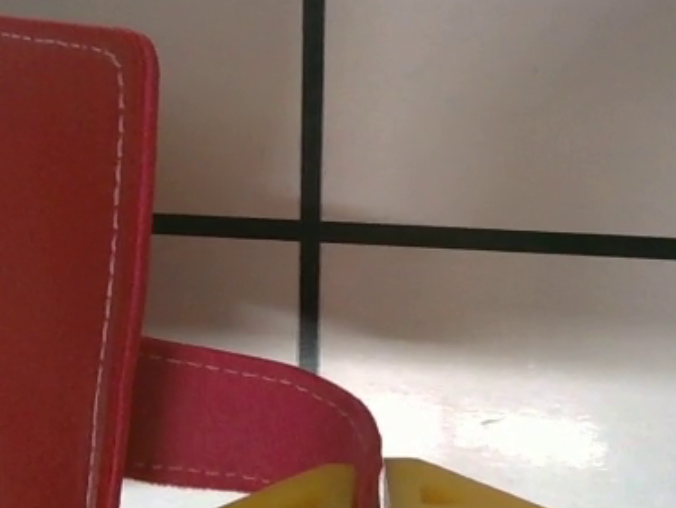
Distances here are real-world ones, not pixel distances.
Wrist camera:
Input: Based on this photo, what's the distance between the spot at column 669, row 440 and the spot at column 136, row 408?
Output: 9.8 cm
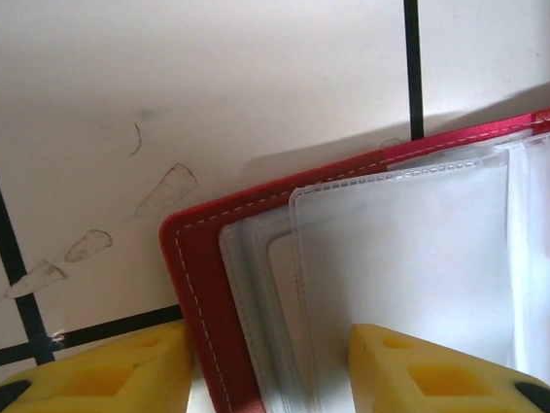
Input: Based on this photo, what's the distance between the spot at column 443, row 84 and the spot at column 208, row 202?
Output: 6.8 cm
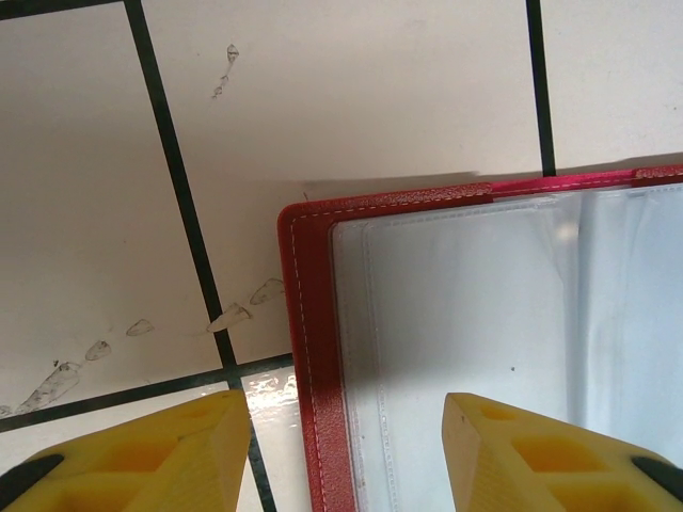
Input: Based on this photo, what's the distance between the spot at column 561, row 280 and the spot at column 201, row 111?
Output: 10.6 cm
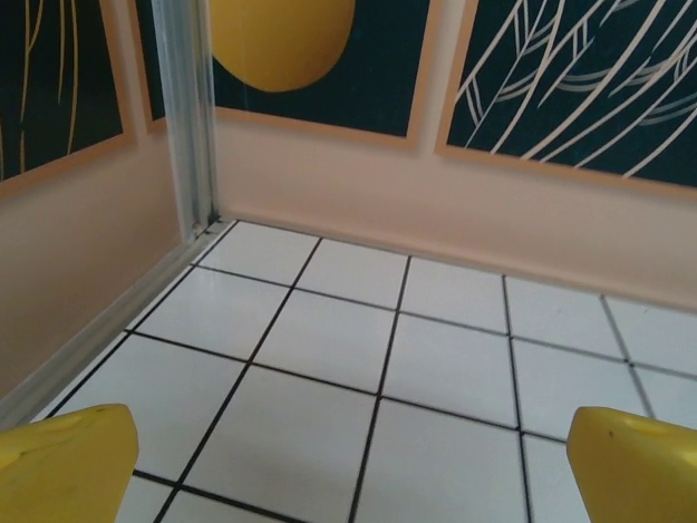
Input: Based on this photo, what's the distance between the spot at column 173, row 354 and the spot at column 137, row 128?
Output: 23.0 cm
